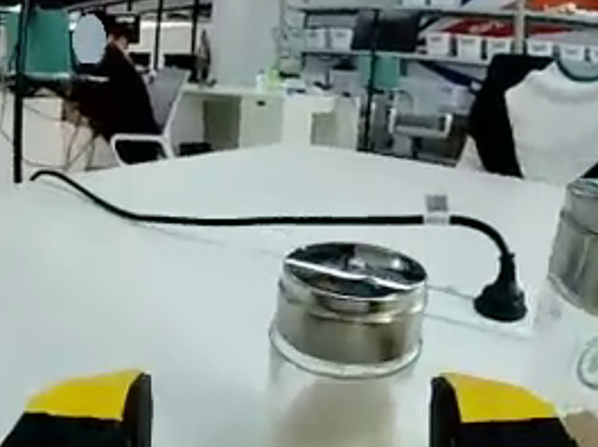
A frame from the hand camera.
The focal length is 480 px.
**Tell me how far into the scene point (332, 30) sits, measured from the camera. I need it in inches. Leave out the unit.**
198.2

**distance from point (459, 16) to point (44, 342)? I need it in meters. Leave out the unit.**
5.168

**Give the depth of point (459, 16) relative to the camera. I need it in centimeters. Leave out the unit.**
451.1

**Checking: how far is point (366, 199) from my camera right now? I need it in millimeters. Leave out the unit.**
598

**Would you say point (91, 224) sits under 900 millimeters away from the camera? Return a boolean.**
true

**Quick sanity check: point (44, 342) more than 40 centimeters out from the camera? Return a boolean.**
false

